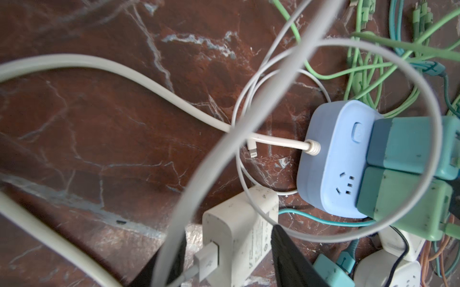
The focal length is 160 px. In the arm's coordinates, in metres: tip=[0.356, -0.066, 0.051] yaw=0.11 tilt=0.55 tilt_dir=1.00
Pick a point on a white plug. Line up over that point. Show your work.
White plug: pixel (235, 227)
Going straight down, the gripper lands at: (227, 235)
Error right in the image ≈ 0.005 m
Error up in the image ≈ 0.005 m
Image right, in the arm's axes = (cos(yaw), sin(yaw)) = (cos(0.11), sin(0.11)) = (0.994, 0.110)
Image up, in the arm's axes = (-sin(yaw), cos(yaw)) = (-0.110, 0.994)
Move = error right × image right + error up × image up = 0.005 × (0.994, 0.110) + 0.005 × (-0.110, 0.994) = (0.004, 0.006) m
Target = tip + move = (0.356, -0.066) + (0.004, 0.006) = (0.360, -0.060) m
Length of the move = √(0.004² + 0.006²) = 0.007 m
Lined up before the move (within 0.02 m)? 0.007 < 0.02, so yes
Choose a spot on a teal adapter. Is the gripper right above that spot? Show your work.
Teal adapter: pixel (398, 151)
Going straight down, the gripper lands at: (227, 235)
Error right in the image ≈ 0.141 m
Error up in the image ≈ 0.043 m
Image right, in the arm's axes = (cos(yaw), sin(yaw)) = (cos(0.11), sin(0.11)) = (0.994, 0.110)
Image up, in the arm's axes = (-sin(yaw), cos(yaw)) = (-0.110, 0.994)
Move = error right × image right + error up × image up = 0.141 × (0.994, 0.110) + 0.043 × (-0.110, 0.994) = (0.135, 0.058) m
Target = tip + move = (0.356, -0.066) + (0.135, 0.058) = (0.491, -0.008) m
Length of the move = √(0.135² + 0.058²) = 0.147 m
Lined up (within 0.02 m)? 0.147 ≥ 0.02, so no
